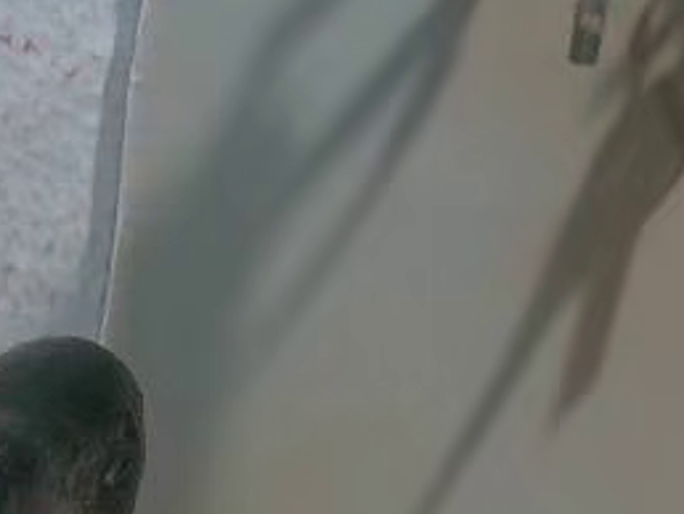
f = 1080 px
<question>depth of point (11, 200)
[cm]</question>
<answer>About 18 centimeters.</answer>
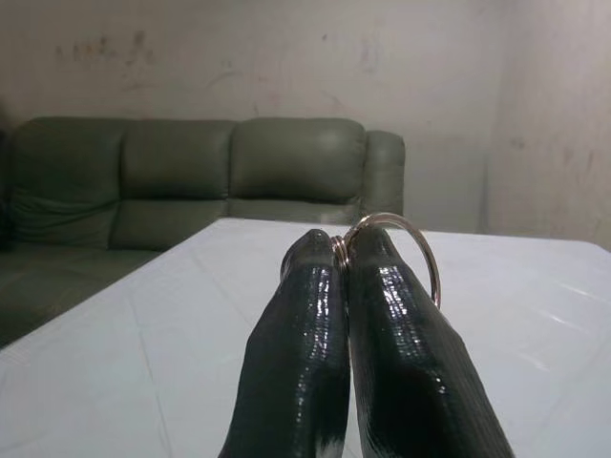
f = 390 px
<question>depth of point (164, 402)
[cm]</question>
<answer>About 32 centimeters.</answer>
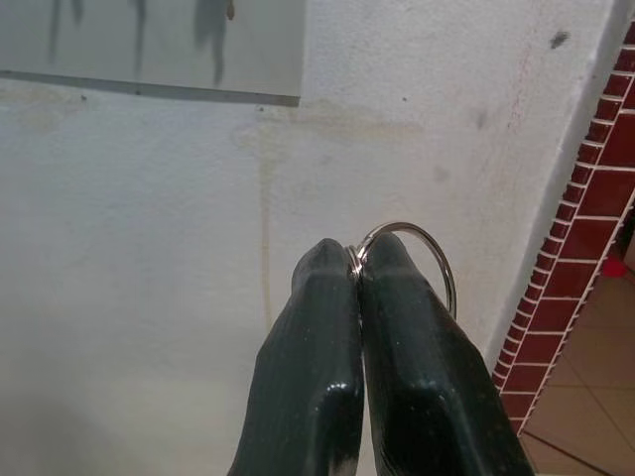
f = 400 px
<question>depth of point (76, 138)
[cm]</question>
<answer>About 42 centimeters.</answer>
